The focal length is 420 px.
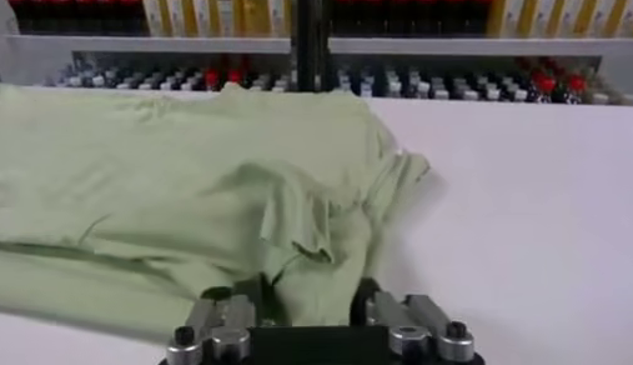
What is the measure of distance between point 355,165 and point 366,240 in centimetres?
10.5

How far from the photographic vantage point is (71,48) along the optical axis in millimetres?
1221

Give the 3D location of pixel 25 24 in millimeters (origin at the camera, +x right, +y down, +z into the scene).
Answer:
(-893, -484, 1240)

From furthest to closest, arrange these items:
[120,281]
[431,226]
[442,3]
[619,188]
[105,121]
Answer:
1. [442,3]
2. [105,121]
3. [619,188]
4. [431,226]
5. [120,281]

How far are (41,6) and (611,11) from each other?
1580mm

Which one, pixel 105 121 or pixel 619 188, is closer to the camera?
pixel 619 188

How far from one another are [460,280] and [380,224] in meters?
0.069

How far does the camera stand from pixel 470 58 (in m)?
1.403

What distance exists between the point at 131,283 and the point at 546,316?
245mm

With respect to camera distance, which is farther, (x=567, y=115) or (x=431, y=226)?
(x=567, y=115)

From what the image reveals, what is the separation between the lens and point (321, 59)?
1158mm

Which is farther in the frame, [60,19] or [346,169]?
[60,19]

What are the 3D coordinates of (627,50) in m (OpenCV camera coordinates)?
(0.804, -0.340, 1.121)

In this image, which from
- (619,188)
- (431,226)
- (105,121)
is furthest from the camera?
(105,121)

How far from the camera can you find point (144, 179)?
344mm

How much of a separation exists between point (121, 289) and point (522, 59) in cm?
143.5

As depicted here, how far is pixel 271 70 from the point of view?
1431mm

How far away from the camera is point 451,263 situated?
266 millimetres

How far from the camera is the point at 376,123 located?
0.434m

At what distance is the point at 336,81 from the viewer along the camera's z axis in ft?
4.508

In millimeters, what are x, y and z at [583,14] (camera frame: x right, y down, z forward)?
(688, -432, 1116)

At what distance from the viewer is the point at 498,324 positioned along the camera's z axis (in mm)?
225

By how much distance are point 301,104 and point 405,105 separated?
12.5cm
